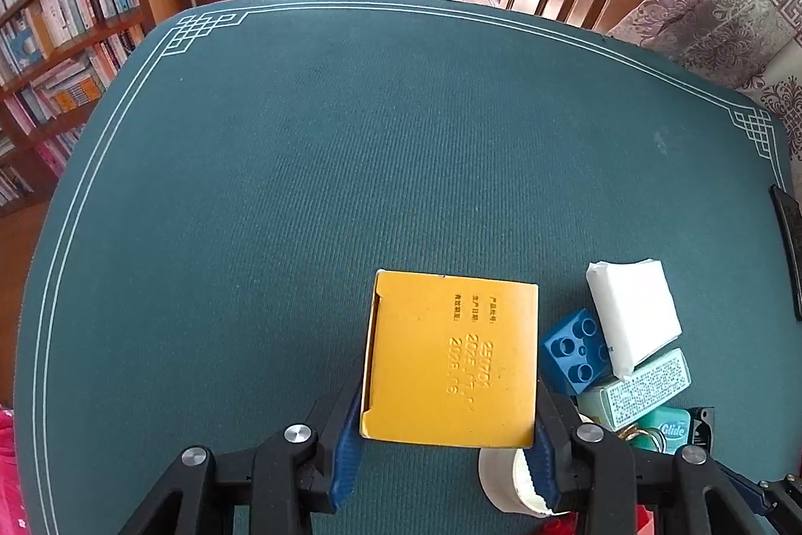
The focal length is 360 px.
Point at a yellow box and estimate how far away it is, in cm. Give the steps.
Location: (450, 366)
Opposite edges: (366, 353), (535, 368)
Apparent size = sqrt((535 - 366)^2 + (368 - 353)^2) = 170 px
Actual size ≈ 4.5 cm
Distance = focal length * actual size / apparent size = 360 * 4.5 / 170 = 9.5 cm
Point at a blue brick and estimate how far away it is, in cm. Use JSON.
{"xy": [571, 355], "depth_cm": 15.8}
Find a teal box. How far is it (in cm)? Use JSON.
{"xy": [673, 422], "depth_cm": 15.8}
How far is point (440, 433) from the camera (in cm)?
8.7
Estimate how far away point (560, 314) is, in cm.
18.5
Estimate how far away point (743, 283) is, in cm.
22.4
